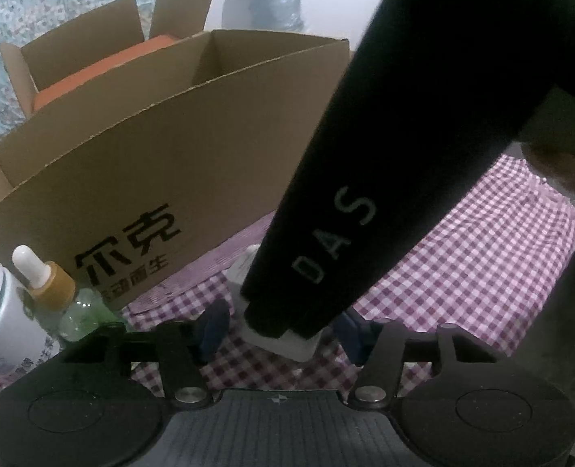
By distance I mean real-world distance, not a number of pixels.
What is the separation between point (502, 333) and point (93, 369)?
193 mm

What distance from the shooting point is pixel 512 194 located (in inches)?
8.33

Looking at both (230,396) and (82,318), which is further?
(82,318)

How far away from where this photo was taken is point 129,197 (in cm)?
14.5

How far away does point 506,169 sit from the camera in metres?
0.24

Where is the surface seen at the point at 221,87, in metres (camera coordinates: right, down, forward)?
(-0.034, -0.076, 0.144)

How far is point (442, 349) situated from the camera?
3.14 inches

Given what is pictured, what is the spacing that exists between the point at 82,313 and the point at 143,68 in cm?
28.2

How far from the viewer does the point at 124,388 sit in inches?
2.29

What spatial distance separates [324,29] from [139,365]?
1947mm

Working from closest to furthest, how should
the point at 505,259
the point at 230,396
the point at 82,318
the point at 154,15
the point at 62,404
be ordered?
the point at 62,404 → the point at 230,396 → the point at 82,318 → the point at 505,259 → the point at 154,15

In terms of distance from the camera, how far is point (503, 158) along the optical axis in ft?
0.82

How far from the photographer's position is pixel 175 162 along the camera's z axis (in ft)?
0.50

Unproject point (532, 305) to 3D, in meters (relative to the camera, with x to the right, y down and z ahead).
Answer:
(0.157, 0.045, 0.143)

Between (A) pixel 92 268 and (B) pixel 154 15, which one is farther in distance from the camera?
(B) pixel 154 15

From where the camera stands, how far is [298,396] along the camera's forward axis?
6.6cm

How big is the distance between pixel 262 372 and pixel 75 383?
106 millimetres

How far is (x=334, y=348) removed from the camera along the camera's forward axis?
0.15 metres

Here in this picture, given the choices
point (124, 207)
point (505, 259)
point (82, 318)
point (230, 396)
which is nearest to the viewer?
point (230, 396)

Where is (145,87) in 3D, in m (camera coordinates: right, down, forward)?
(-0.161, -0.167, 0.290)

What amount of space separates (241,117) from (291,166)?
0.199ft

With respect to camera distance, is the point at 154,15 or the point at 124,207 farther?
the point at 154,15

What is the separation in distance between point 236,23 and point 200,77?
4.134 ft
